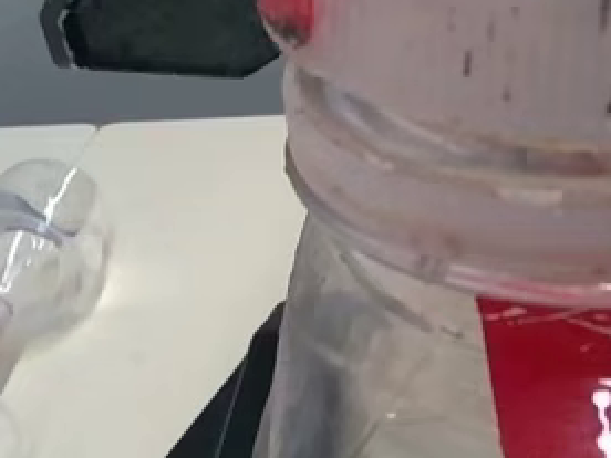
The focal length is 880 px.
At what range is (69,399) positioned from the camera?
0.41 meters

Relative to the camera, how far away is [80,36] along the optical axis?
7.6 cm

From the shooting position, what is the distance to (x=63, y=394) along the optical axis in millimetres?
407

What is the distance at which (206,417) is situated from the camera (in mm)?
75

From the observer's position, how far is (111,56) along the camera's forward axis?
7.9 centimetres

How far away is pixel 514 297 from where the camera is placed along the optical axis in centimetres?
5.8

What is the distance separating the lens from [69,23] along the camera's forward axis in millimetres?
75

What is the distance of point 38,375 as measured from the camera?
0.42m

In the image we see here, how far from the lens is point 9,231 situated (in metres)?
0.45
